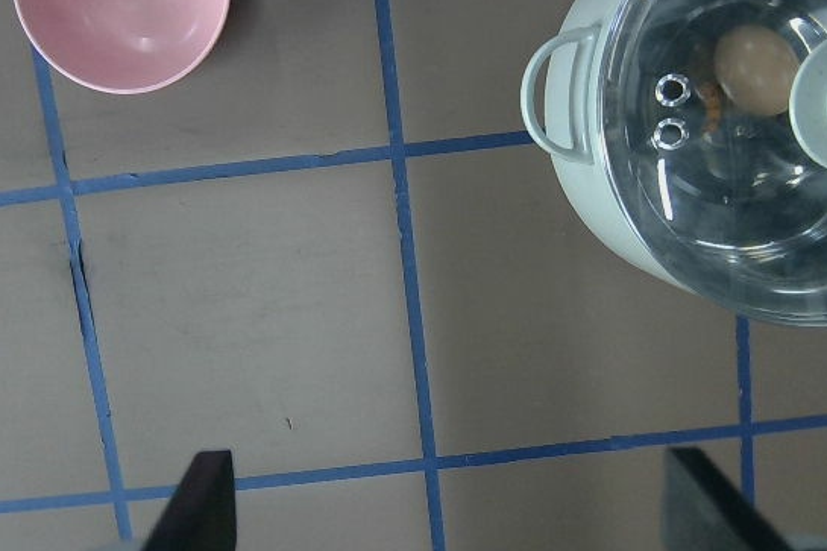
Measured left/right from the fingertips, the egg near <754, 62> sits 20.3 cm to the right.
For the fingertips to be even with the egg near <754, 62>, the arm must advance 26.6 cm.
